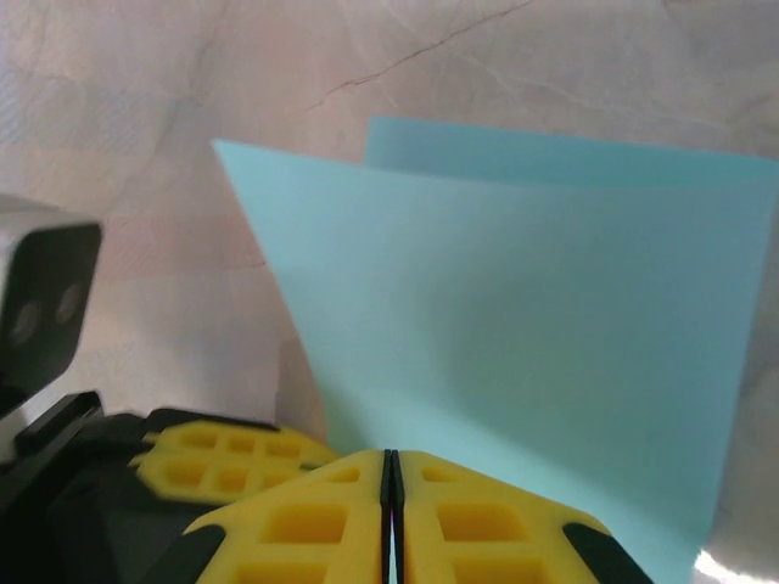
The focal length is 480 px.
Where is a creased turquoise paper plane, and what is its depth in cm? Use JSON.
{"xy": [539, 331], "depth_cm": 10.0}
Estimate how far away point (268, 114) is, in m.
0.151
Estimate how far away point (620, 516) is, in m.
0.096
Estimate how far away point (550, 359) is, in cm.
9.9
